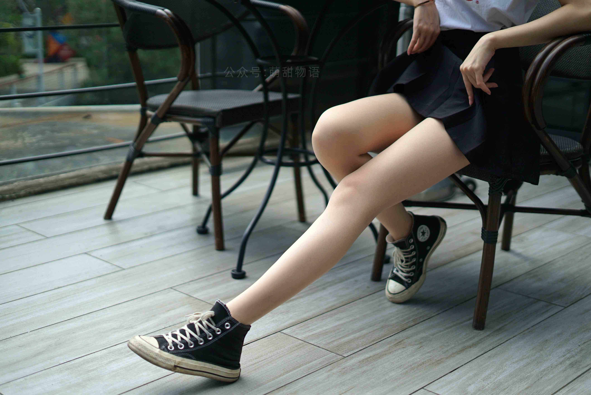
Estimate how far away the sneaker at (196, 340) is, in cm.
172.1
